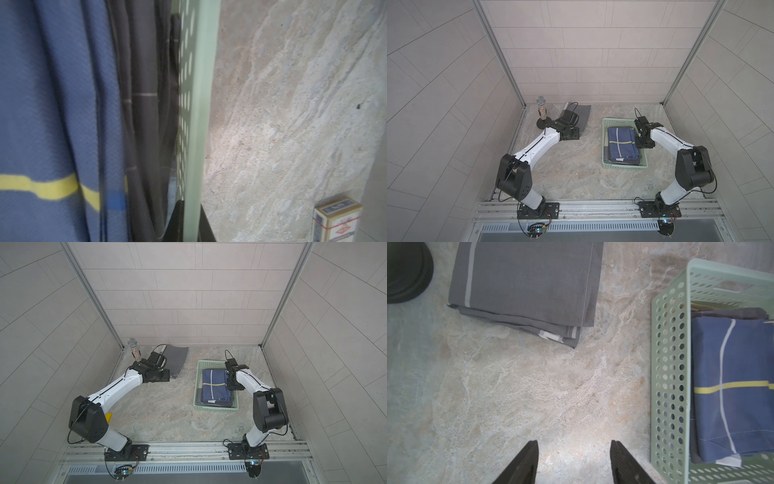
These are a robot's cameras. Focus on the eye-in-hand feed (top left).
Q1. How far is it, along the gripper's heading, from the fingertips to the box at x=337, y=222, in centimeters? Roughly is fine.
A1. roughly 6 cm

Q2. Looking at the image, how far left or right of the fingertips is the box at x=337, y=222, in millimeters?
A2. right: 218 mm

